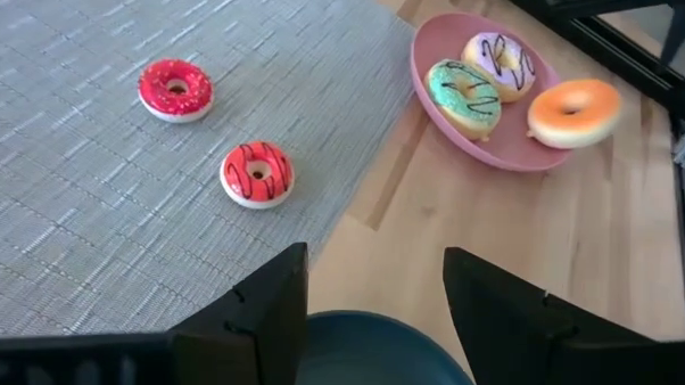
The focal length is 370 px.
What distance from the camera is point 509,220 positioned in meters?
0.358

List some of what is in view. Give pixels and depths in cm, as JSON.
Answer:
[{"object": "green iced donut", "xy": [461, 97], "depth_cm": 35.1}]

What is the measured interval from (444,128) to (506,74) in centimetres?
9.5

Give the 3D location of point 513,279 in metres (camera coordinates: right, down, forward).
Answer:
(0.039, 0.020, 0.083)

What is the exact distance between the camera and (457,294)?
3.73 inches

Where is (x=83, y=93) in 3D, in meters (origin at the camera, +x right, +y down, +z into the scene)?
(-0.183, -0.070, 0.262)

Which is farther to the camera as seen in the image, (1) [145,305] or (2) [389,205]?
(2) [389,205]

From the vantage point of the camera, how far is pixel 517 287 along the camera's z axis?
0.258 feet

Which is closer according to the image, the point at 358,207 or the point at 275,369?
the point at 275,369

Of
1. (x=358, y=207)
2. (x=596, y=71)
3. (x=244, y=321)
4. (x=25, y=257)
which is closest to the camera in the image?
(x=244, y=321)

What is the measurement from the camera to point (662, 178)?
49.2 cm

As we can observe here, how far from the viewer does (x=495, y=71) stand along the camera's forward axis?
37.0cm

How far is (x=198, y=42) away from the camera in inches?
12.46

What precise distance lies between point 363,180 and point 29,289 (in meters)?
0.229

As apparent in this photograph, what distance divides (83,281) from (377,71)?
0.306 metres

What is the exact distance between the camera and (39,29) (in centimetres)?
27.3

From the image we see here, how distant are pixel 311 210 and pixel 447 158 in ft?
0.516

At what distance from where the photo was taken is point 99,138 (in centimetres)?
25.2
